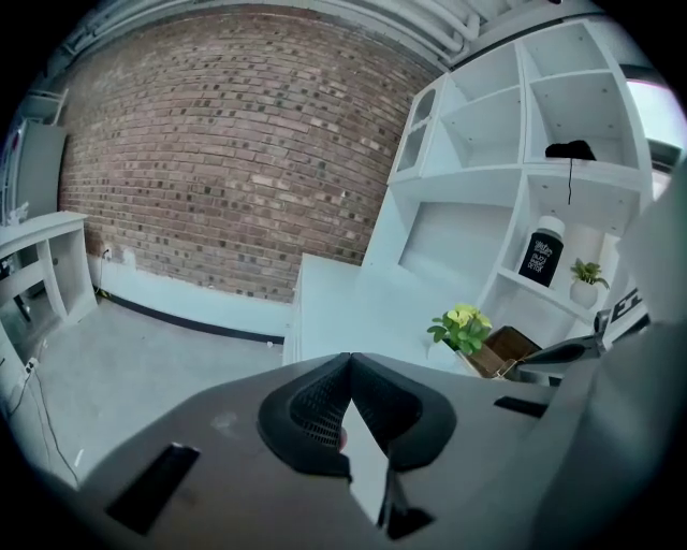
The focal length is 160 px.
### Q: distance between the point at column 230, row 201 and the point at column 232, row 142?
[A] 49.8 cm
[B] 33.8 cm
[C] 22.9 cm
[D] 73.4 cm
[B]

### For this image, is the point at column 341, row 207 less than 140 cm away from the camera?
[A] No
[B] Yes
[B]

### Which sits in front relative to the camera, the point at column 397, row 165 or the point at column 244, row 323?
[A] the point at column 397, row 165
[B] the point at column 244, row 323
[A]

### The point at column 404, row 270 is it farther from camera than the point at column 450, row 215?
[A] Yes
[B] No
[A]

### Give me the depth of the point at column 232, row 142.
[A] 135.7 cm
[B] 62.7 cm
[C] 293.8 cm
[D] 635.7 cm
[B]

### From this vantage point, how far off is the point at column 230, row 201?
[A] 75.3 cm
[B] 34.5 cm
[A]

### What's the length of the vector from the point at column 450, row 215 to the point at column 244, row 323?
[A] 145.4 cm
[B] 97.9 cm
[A]

